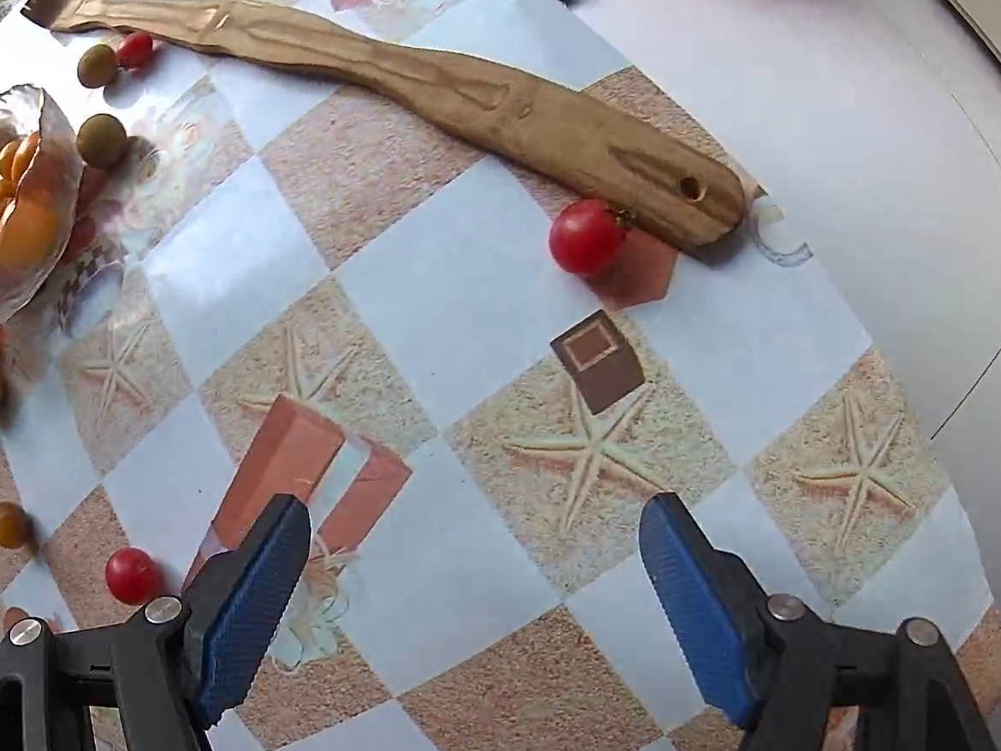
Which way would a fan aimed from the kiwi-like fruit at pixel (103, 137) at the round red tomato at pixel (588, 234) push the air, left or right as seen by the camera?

right

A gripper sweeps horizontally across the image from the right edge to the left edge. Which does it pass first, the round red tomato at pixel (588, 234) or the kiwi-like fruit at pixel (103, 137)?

the round red tomato

